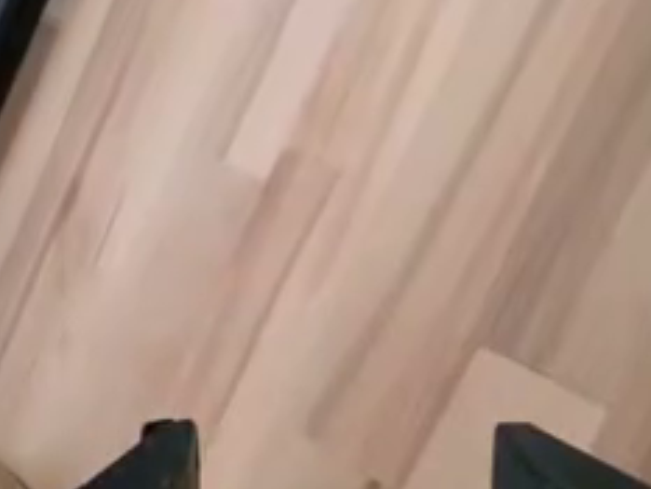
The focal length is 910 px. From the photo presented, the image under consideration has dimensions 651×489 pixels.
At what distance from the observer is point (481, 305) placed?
0.892 feet

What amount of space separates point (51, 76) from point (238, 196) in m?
0.125

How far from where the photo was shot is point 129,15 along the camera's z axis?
1.242 ft

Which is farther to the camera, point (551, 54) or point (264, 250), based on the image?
point (264, 250)

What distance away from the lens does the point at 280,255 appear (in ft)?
1.025

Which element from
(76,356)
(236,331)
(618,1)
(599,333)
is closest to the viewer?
(599,333)

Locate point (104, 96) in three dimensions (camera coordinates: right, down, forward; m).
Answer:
(-0.092, -0.061, 0.375)

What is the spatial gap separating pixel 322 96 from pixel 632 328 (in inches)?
5.19

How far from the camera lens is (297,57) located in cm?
32.9

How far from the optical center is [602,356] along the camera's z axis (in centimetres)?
25.1

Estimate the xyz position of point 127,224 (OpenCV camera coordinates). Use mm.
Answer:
(-78, -7, 352)

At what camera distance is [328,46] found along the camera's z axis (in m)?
0.323

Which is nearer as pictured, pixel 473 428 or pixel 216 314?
pixel 473 428

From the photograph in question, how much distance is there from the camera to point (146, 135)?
357 millimetres

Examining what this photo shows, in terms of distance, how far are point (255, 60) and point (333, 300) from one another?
0.099 metres

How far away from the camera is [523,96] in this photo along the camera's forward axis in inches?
11.07

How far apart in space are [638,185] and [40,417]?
23.8cm

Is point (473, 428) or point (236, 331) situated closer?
point (473, 428)

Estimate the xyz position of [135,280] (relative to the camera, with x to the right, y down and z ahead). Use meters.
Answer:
(-0.073, 0.014, 0.344)

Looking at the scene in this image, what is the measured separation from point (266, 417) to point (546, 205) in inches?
4.44

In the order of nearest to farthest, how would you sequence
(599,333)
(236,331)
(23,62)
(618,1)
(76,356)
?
1. (599,333)
2. (618,1)
3. (236,331)
4. (76,356)
5. (23,62)

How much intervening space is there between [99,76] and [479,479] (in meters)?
0.229

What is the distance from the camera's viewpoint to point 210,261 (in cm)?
32.8
